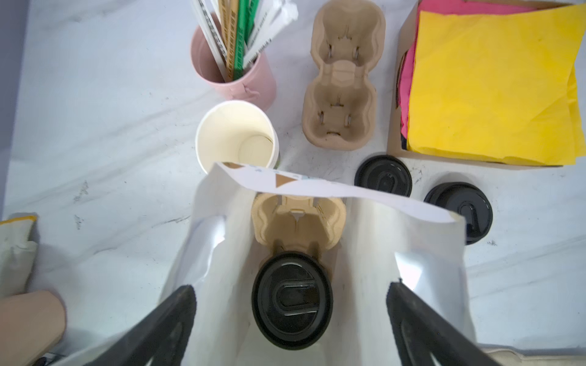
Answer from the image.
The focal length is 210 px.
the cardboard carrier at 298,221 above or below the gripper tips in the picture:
Above.
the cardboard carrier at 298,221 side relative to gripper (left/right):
Right.
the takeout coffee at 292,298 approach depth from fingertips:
77 millimeters.
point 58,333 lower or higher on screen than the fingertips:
Lower.
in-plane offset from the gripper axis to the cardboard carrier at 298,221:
Right 15 millimeters, down 91 millimeters.
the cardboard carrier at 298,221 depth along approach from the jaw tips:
165 millimeters.
